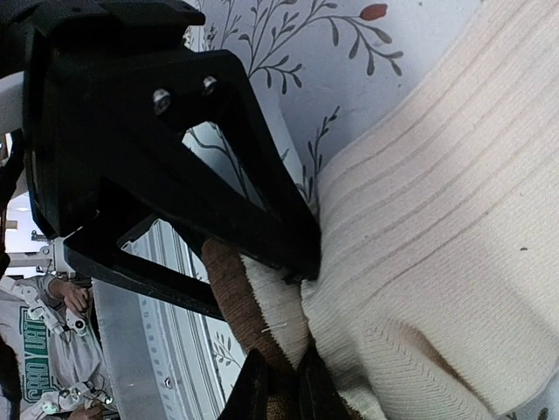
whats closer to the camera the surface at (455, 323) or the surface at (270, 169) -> The surface at (455, 323).
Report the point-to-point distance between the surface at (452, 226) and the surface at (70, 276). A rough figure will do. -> 0.98 metres.
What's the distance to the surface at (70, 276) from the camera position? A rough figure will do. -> 0.73 metres.
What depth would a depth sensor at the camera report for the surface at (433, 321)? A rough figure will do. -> 0.07 metres.
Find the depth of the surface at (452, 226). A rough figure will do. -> 0.07 metres.
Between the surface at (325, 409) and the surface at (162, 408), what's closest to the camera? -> The surface at (325, 409).
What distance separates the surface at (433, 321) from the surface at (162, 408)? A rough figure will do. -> 0.28 metres.
